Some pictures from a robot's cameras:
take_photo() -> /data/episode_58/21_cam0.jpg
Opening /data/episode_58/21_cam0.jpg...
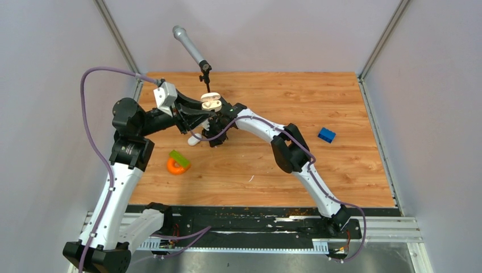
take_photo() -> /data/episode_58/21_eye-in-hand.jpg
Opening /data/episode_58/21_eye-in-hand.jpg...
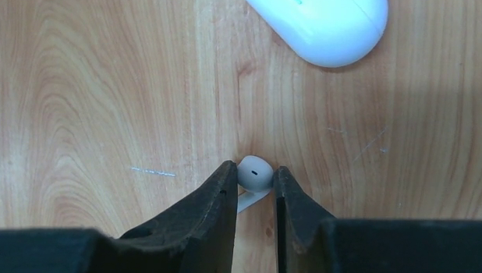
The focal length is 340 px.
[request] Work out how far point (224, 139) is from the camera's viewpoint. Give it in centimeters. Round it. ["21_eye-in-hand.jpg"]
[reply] Close to 15 centimeters.
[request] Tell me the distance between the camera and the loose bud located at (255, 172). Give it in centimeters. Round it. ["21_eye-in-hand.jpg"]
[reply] That's 15 centimeters.
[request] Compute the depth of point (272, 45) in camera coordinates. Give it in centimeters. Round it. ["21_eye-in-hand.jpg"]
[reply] 14 centimeters.
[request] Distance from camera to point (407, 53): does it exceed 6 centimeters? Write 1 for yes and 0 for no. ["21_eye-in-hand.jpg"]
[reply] 1
